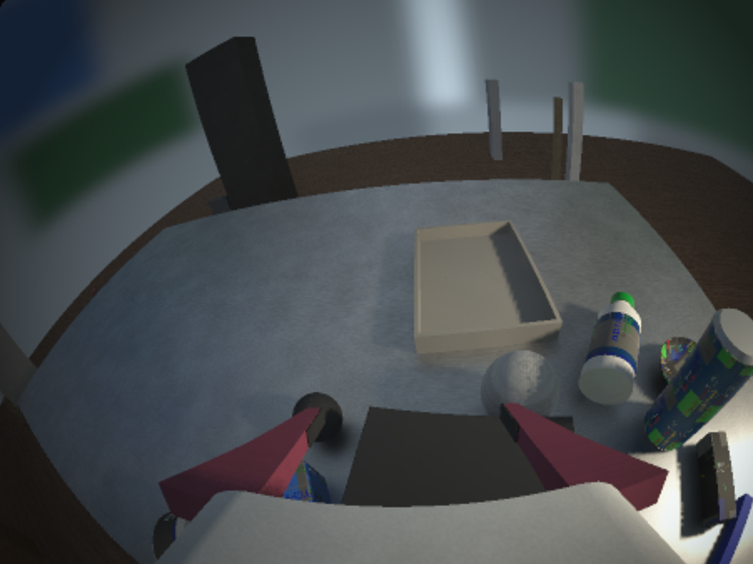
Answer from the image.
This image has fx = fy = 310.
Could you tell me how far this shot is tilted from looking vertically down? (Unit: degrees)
~54°

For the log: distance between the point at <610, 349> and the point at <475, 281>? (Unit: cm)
~20 cm

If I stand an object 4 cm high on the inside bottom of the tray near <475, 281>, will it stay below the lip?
no

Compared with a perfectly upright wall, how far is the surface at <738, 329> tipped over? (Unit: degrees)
~90°

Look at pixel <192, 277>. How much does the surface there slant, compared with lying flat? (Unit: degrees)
~0°

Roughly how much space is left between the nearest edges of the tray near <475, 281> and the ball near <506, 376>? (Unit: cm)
~4 cm

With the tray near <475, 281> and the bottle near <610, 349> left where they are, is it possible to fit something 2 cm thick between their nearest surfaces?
yes

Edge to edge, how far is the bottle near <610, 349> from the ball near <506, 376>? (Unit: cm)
~3 cm

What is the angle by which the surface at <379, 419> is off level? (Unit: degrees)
~0°

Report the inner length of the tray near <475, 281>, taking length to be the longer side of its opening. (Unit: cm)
~22 cm

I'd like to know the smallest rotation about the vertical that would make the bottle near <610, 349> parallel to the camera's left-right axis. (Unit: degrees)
~50°

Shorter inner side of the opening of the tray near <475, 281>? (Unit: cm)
~15 cm

